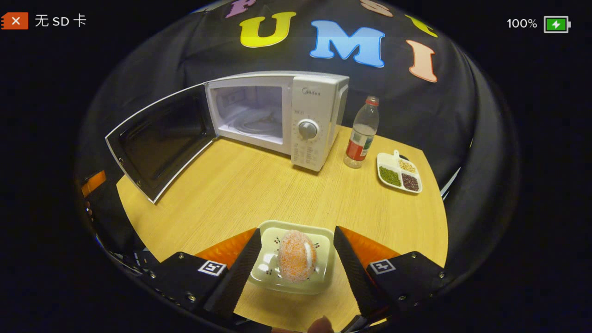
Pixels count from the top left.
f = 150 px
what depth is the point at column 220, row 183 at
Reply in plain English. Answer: From where the picture was taken, the point at column 220, row 183 is about 32.6 centimetres away.
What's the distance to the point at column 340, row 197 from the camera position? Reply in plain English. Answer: Relative to the camera, the point at column 340, row 197 sits at a depth of 30.9 centimetres.
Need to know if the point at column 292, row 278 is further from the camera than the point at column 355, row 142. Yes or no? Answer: No.
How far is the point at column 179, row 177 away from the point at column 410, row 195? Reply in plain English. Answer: Measured in 3D, the distance from the point at column 179, row 177 to the point at column 410, row 195 is 64.8 centimetres.
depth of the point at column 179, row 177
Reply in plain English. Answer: The point at column 179, row 177 has a depth from the camera of 33.1 centimetres.
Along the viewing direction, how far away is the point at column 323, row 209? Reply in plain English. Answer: The point at column 323, row 209 has a depth from the camera of 28.6 centimetres.
